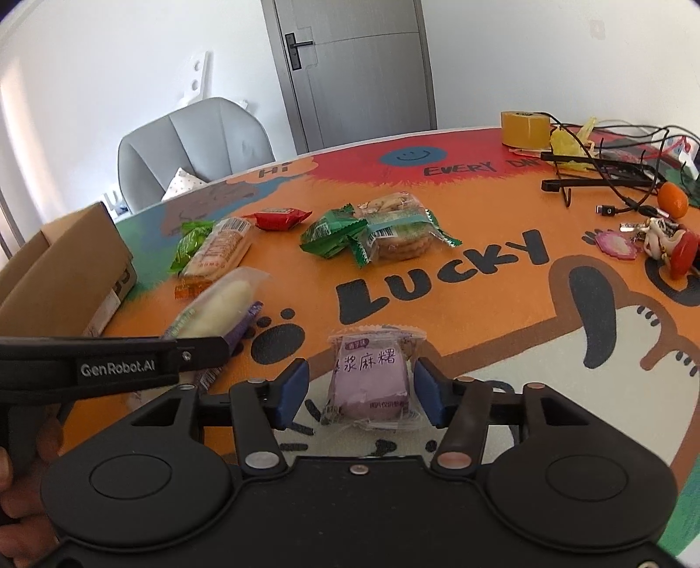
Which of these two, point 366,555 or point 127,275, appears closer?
point 366,555

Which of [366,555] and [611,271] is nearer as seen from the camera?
[366,555]

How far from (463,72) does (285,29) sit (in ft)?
3.295

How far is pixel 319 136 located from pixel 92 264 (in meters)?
1.804

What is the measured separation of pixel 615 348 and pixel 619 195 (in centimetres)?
22.2

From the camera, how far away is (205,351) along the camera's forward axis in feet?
0.531

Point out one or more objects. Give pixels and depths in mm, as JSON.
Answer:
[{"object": "purple mochi packet", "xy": [372, 380], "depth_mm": 128}]

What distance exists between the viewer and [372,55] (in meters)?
1.529

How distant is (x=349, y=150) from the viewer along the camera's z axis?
19.79 inches

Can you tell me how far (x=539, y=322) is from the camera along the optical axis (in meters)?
0.178

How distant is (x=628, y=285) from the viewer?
0.596ft

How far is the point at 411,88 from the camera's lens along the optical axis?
1.685 meters

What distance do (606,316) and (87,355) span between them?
27.8 centimetres

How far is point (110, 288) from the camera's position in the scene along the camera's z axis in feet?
0.814

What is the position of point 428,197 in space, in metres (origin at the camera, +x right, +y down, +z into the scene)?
(0.072, -0.094, 0.325)

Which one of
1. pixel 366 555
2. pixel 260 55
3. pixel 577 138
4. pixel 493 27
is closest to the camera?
pixel 366 555

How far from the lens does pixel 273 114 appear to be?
65.64 inches

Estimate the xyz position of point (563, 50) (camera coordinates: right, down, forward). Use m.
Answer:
(0.566, -0.661, 0.585)
